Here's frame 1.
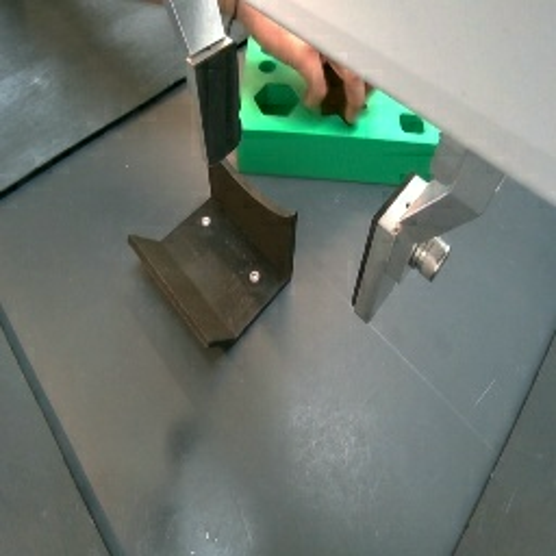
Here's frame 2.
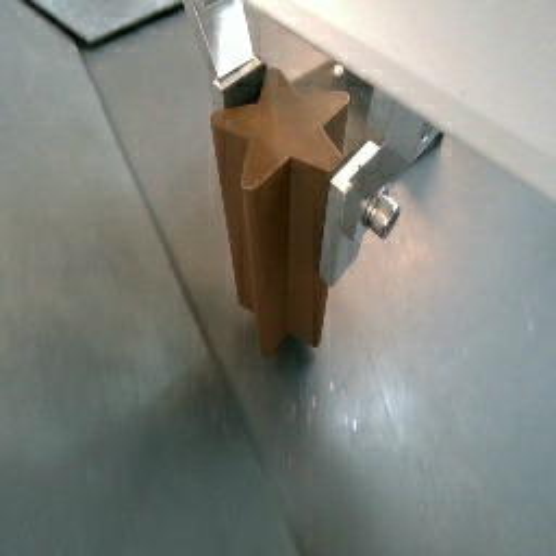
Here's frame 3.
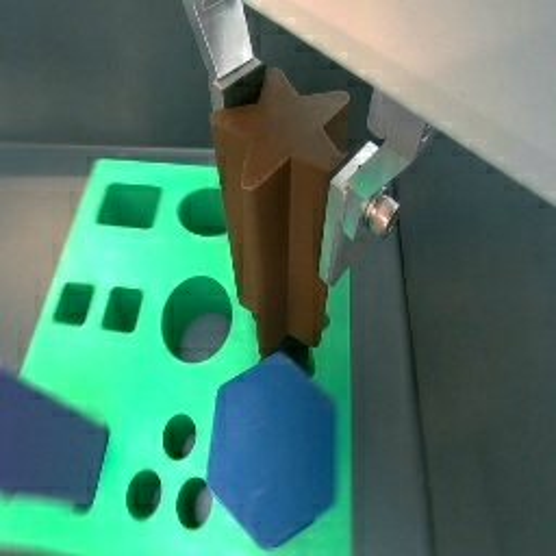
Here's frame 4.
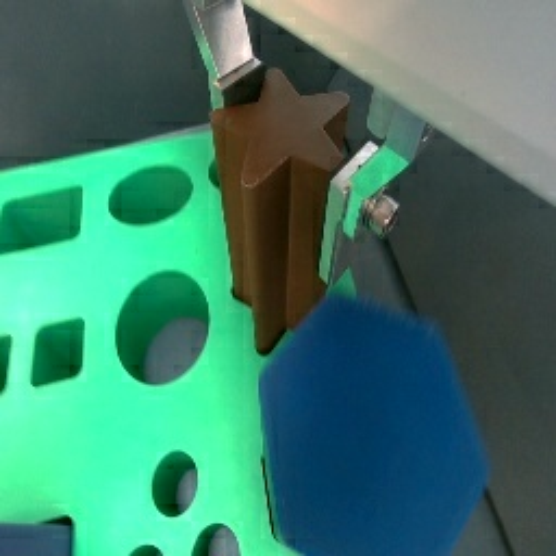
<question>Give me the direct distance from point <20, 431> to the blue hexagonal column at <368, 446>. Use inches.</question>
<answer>A straight line from point <20, 431> to the blue hexagonal column at <368, 446> would be 7.1 inches long.</answer>
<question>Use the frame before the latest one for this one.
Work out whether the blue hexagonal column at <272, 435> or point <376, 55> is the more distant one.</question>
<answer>Between the blue hexagonal column at <272, 435> and point <376, 55>, the object deeper in the scene is the blue hexagonal column at <272, 435>.</answer>
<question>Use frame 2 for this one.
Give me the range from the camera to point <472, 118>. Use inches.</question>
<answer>From the lens, point <472, 118> is about 2.6 inches away.</answer>
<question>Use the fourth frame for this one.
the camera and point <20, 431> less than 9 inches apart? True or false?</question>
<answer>True.</answer>
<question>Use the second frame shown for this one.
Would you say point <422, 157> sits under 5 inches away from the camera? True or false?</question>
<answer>False.</answer>
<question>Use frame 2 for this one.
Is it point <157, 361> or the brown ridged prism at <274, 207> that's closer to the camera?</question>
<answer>In the depth comparison of point <157, 361> and the brown ridged prism at <274, 207>, the closer one is the brown ridged prism at <274, 207>.</answer>
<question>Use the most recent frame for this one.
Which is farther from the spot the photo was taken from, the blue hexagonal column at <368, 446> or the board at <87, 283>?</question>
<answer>In terms of distance to the camera, between the blue hexagonal column at <368, 446> and the board at <87, 283> the larger belongs to the board.</answer>
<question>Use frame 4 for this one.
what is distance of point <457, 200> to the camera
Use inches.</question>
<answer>Relative to the camera, point <457, 200> sits at a depth of 9.3 inches.</answer>
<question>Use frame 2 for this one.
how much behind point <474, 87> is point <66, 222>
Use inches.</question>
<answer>The range offset of point <66, 222> beyond point <474, 87> is 5.0 inches.</answer>
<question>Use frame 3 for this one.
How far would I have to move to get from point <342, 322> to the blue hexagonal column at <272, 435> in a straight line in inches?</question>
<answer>Between point <342, 322> and the blue hexagonal column at <272, 435>, the distance is 5.5 inches.</answer>
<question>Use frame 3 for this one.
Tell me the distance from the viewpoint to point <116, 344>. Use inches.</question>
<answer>The z-distance from the camera to point <116, 344> is 9.6 inches.</answer>
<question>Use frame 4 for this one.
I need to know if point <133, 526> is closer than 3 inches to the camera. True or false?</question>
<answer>False.</answer>
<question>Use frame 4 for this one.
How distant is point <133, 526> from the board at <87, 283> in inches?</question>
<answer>The board at <87, 283> and point <133, 526> sit about 4.2 inches from each other.</answer>
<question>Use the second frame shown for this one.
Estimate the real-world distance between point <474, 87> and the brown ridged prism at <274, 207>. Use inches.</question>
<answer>Measured in 3D, the distance from point <474, 87> to the brown ridged prism at <274, 207> is 2.7 inches.</answer>
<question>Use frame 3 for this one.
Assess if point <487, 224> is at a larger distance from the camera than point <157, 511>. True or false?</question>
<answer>True.</answer>
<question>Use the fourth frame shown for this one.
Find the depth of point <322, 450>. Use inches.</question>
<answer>Seen from the camera, point <322, 450> lies at a depth of 2.8 inches.</answer>
